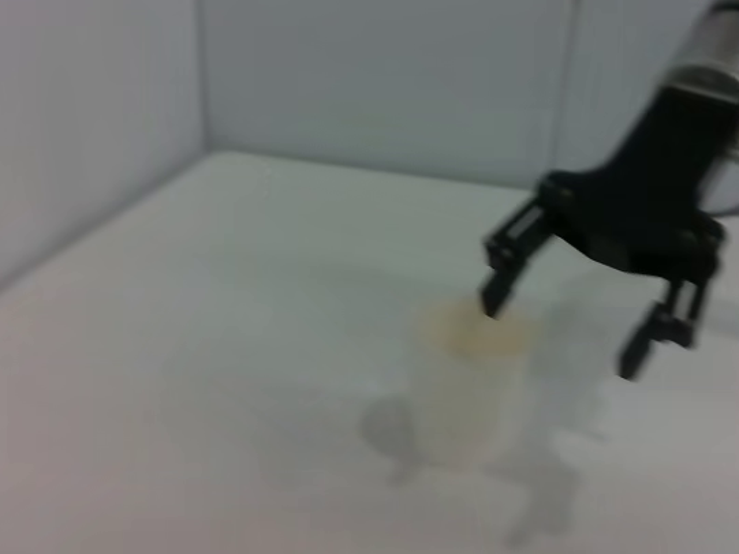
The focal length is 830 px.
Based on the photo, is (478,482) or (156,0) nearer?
(478,482)

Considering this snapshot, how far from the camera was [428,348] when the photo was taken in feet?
1.40

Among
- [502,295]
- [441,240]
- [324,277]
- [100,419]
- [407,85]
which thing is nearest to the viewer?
[502,295]

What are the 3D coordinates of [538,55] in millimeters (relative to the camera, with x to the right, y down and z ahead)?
(161, -212, 792)

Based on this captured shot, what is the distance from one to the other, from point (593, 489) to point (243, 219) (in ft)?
1.36

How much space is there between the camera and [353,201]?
80.9cm

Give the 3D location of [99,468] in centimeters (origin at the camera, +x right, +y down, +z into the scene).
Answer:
(-14.3, 10.2, 44.7)

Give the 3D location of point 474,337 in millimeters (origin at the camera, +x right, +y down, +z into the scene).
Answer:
(60, 35, 472)

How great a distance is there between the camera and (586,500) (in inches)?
17.67

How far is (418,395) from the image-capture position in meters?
0.45

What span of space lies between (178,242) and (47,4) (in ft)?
0.68

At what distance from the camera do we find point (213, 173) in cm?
85.1

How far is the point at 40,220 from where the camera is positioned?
25.47 inches

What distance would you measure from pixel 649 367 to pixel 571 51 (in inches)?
13.69

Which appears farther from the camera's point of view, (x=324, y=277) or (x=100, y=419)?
(x=324, y=277)

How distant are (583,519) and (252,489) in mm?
174

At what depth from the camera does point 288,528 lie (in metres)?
0.41

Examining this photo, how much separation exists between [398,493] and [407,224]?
363 mm

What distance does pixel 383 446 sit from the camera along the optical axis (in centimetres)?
47.7

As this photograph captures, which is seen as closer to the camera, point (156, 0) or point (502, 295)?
point (502, 295)

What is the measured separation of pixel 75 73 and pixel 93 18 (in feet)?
0.16

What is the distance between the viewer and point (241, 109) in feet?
2.91

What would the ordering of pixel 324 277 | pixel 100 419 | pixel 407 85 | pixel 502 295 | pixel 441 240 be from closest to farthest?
pixel 502 295
pixel 100 419
pixel 324 277
pixel 441 240
pixel 407 85
